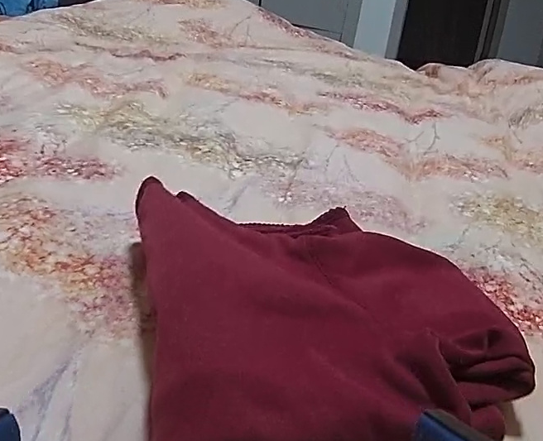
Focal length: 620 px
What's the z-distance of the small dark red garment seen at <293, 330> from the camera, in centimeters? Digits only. 36.4
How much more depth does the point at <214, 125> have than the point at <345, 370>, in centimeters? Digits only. 50.0
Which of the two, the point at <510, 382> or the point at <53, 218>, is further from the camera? point at <53, 218>
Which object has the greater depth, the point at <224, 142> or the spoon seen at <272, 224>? Not in the image.
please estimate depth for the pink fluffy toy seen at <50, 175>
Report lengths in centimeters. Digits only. Pink fluffy toy not visible.
